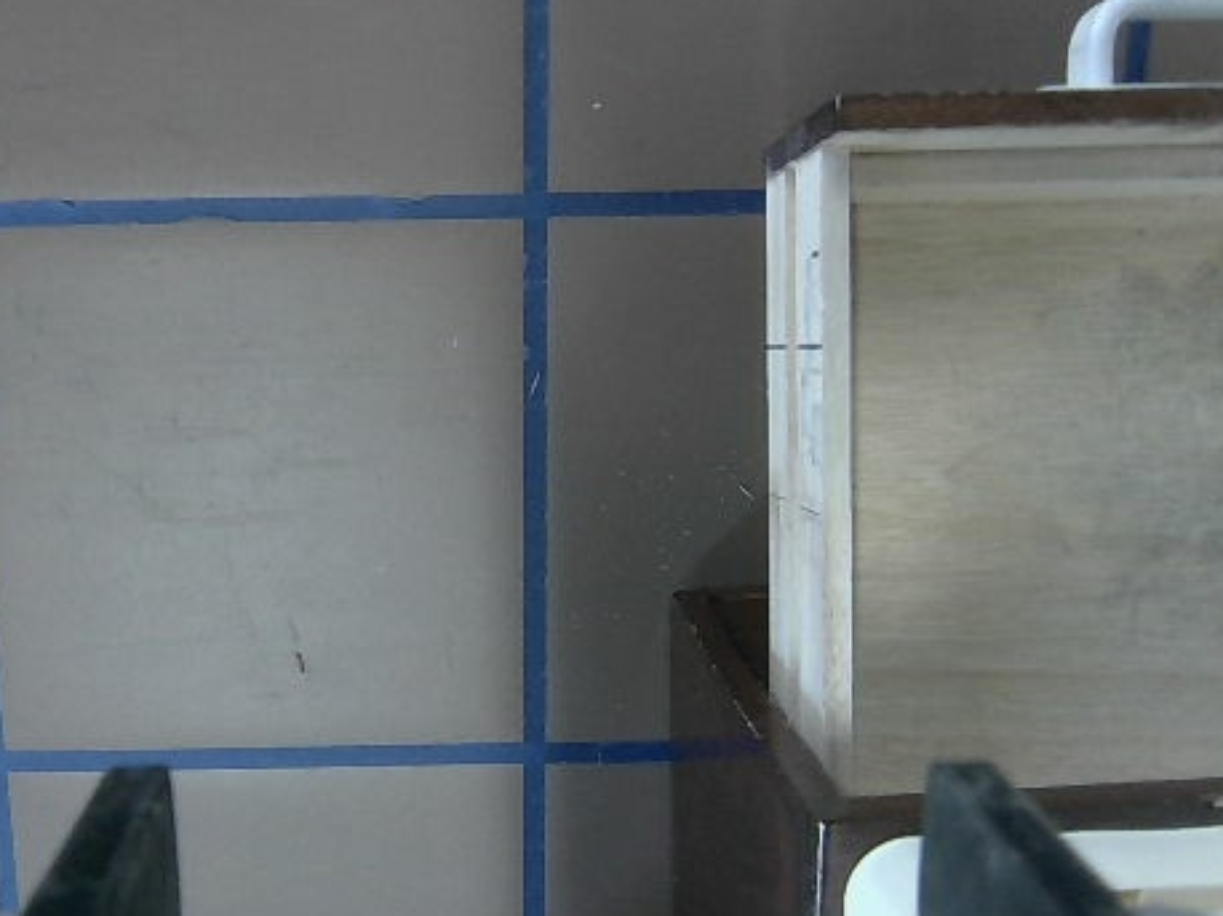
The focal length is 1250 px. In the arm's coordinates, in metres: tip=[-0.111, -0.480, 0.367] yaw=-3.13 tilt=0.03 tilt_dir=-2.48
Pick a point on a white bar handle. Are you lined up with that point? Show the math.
White bar handle: at (1165, 1)
Where the gripper would land: (487, 401)
Error right in the image ≈ 0.194 m
Error up in the image ≈ 0.130 m
Image right, in the arm's axes = (cos(yaw), sin(yaw)) = (cos(-3.13), sin(-3.13)) = (-1.000, -0.012)
Image up, in the arm's axes = (-sin(yaw), cos(yaw)) = (0.012, -1.000)
Move = error right × image right + error up × image up = 0.194 × (-1.000, -0.012) + 0.130 × (0.012, -1.000) = (-0.192, -0.132) m
New position = tip + move = (-0.111, -0.480) + (-0.192, -0.132) = (-0.303, -0.612) m
Length of the move = √((-0.192)² + (-0.132)²) = 0.233 m
Lined up (within 0.02 m)? 0.233 ≥ 0.02, so no
